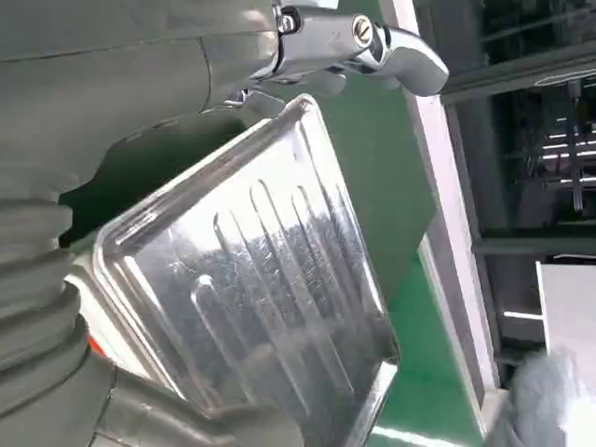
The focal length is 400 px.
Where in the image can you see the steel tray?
(249, 280)

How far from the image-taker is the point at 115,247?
20.4 cm

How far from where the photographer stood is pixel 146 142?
299mm

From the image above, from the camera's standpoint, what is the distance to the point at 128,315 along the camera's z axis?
8.27 inches

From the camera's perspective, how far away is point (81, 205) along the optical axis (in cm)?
24.9

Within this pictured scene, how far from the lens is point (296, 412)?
13.04 inches
